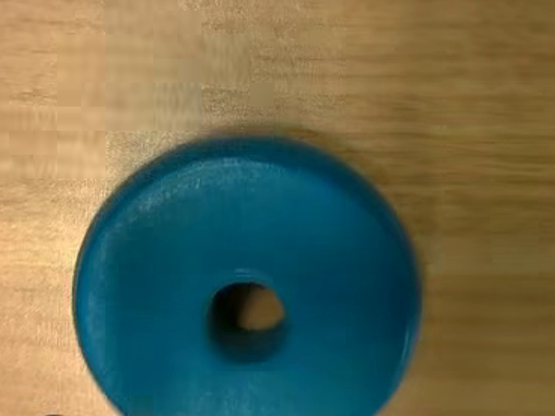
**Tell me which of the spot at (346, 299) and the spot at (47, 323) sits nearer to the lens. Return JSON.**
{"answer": "spot at (346, 299)"}

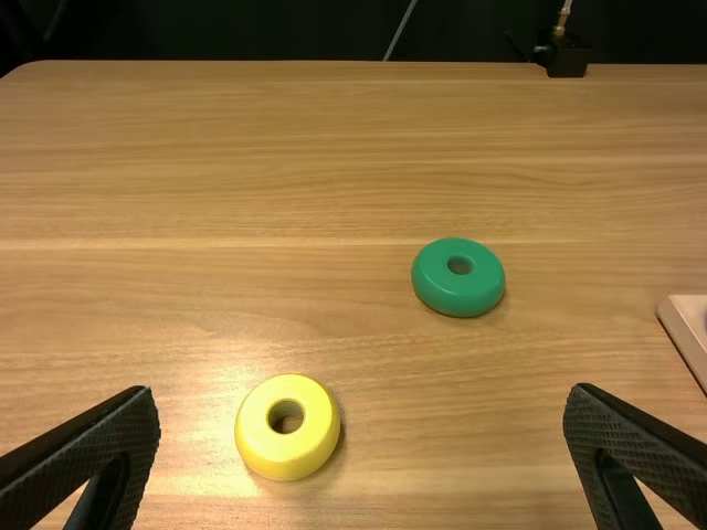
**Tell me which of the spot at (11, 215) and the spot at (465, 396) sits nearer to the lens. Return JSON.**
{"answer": "spot at (465, 396)"}

